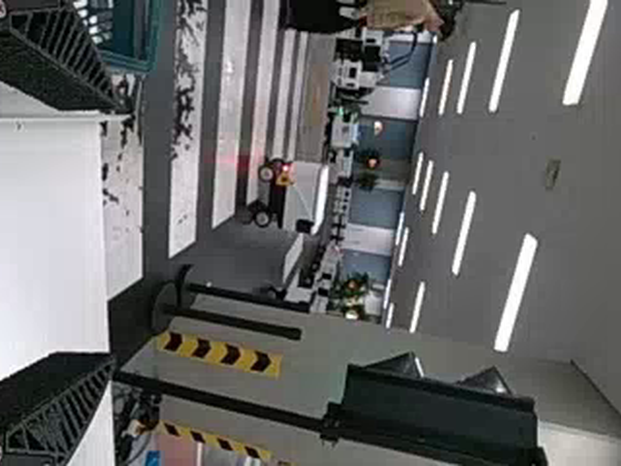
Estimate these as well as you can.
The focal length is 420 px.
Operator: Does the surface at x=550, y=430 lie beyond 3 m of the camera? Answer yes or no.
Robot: no
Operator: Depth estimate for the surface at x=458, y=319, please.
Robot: 6.04 m
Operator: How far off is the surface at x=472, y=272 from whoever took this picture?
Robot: 5.79 m
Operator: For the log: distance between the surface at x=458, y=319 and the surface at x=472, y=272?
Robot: 0.72 m
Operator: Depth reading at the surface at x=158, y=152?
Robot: 2.23 m
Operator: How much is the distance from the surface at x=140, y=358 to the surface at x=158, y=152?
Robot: 1.21 m
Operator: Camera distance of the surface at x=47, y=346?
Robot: 0.52 m
